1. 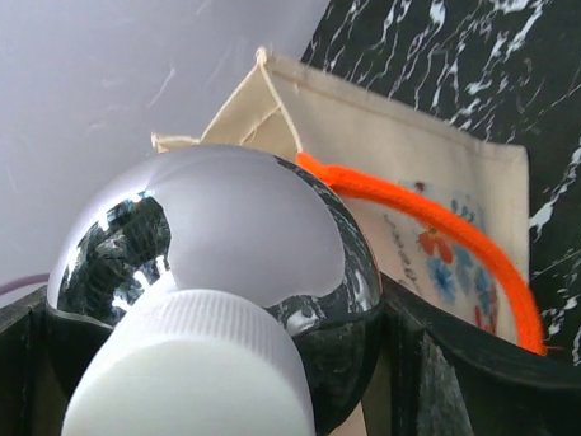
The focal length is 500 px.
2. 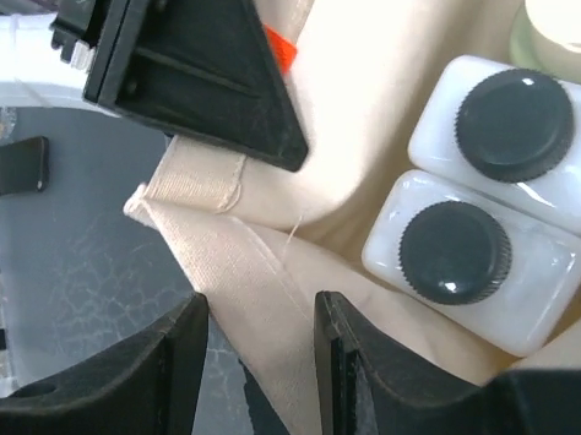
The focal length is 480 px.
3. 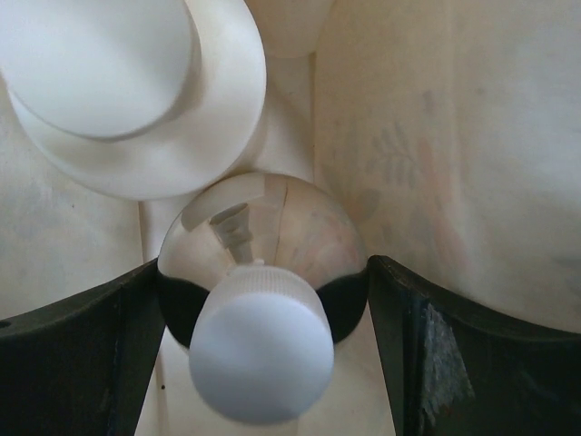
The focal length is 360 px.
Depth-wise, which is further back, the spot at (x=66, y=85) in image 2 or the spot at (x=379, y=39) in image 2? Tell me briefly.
The spot at (x=66, y=85) in image 2.
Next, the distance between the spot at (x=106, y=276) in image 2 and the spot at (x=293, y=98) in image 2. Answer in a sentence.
It's about 40.7cm.
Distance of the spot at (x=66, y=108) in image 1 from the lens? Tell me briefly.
Roughly 58.4cm from the viewpoint.
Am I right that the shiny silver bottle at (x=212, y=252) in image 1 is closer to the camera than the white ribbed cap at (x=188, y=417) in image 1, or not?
Nope
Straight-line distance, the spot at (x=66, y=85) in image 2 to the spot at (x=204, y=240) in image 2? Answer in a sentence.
The distance is about 21.5cm.
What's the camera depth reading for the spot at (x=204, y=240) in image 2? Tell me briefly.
16.6cm.
